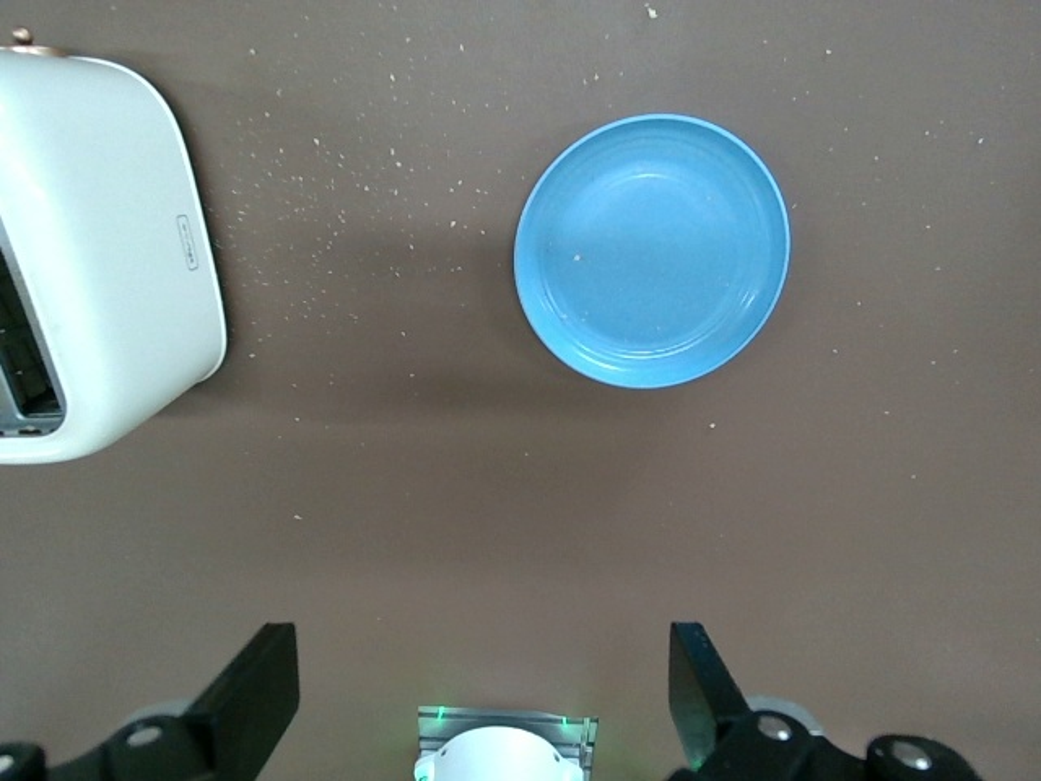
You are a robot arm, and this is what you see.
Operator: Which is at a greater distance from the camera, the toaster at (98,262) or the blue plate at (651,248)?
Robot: The blue plate sits farther back.
